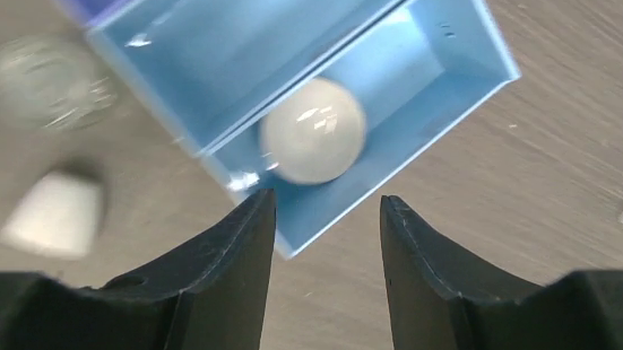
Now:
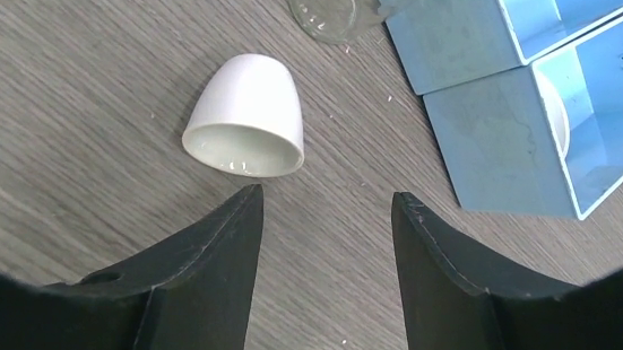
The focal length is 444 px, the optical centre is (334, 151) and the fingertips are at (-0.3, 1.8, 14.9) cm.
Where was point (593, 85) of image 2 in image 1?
[434, 46]
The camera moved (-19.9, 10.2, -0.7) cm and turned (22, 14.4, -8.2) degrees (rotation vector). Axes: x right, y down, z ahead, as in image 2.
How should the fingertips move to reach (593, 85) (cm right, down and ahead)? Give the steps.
Match in image 1: (434, 46)
Lens distortion: small
With the camera's turn undone = (434, 46) rotated by (-22, -14.4, 8.2) degrees = (321, 227)
Shift in x = 321 - 593 = -272 px
Pixels from centre = 321 - 334 = -13 px
Depth = (focal length × move right - pixels from centre × move ahead) / shift = (444 × (-19.9) - (-13) × (-0.7)) / (-272) = (-8835.6 - 9.1) / (-272) = -8844.7 / (-272) = 32.5 cm
Right of the camera ≈ 19.2 cm
Down from the camera ≈ -4.9 cm
Offset = (right, down, depth) - fingertips = (19.2, -4.9, 32.5) - (-0.3, 1.8, 14.9) = (19.5, -6.7, 17.6) cm
Between the fingers? no
